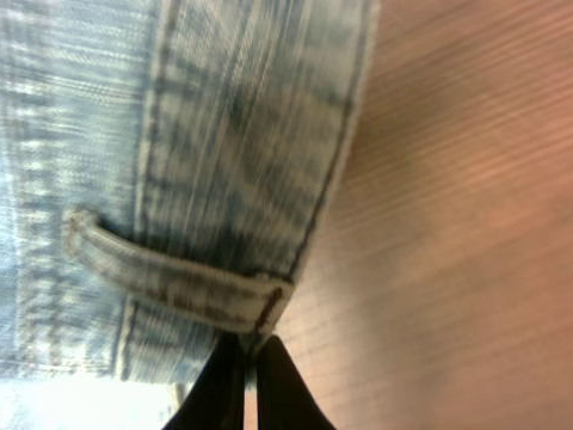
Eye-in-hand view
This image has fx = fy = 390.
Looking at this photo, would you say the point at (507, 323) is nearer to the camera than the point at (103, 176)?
No.
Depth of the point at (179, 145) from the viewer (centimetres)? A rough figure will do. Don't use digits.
Twelve centimetres.
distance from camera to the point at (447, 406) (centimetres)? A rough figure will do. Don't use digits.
Sixteen centimetres.
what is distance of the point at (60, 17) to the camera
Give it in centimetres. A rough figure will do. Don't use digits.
Eleven centimetres.
